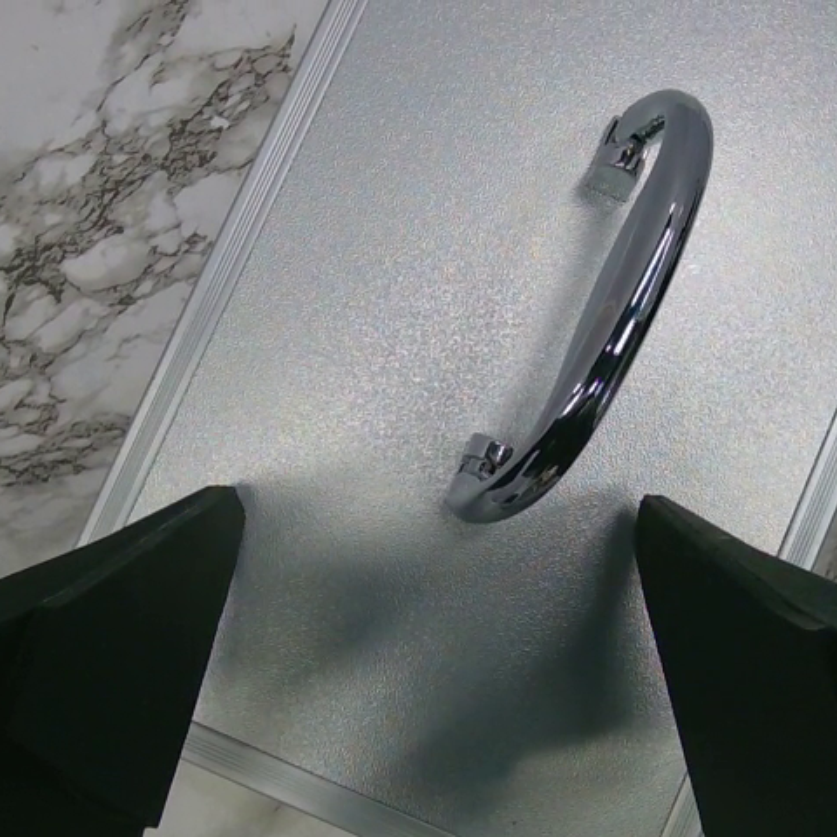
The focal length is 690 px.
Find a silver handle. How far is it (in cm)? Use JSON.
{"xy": [499, 480], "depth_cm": 12.5}
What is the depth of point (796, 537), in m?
0.155
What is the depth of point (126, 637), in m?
0.101
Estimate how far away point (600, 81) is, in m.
0.159
